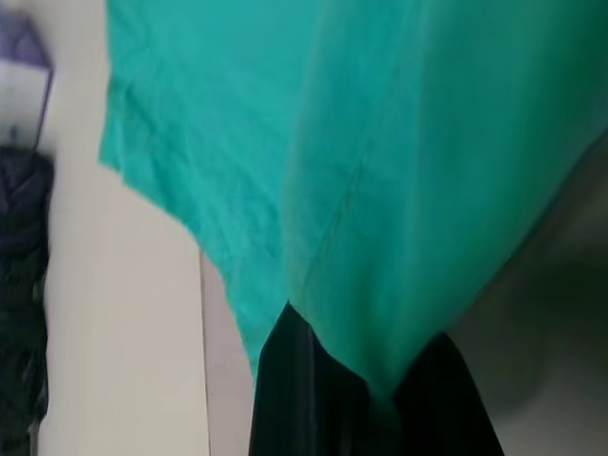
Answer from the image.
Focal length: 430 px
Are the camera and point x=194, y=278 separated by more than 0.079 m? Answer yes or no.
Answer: yes
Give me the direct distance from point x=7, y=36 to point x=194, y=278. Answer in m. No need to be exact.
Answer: About 0.30 m.
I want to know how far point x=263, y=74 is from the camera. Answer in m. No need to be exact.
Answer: Looks like 0.15 m.
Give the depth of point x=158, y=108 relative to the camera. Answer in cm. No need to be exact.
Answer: Roughly 19 cm.
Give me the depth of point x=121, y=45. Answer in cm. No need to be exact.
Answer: Approximately 20 cm.
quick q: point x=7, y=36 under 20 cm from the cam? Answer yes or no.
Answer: no
